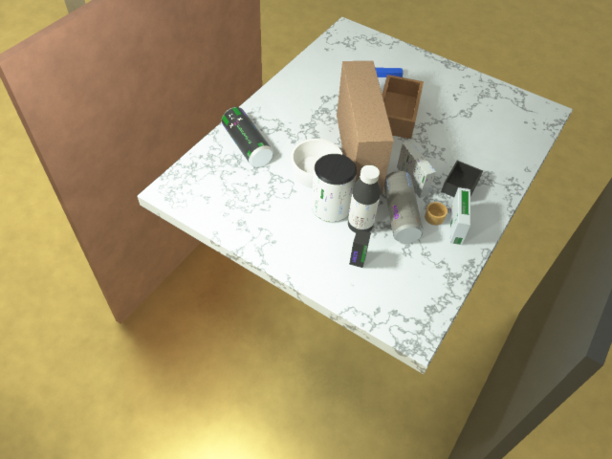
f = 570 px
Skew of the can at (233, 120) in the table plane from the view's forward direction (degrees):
33
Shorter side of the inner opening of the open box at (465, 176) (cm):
5
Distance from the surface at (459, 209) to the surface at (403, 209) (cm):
10
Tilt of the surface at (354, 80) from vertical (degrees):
90
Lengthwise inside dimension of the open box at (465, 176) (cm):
6
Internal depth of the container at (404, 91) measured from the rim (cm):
4
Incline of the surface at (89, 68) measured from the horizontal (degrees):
90
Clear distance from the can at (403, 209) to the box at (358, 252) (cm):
5
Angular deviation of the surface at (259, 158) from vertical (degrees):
1
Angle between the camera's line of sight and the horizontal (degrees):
53
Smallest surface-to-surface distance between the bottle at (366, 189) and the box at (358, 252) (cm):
4
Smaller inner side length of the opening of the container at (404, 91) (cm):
7
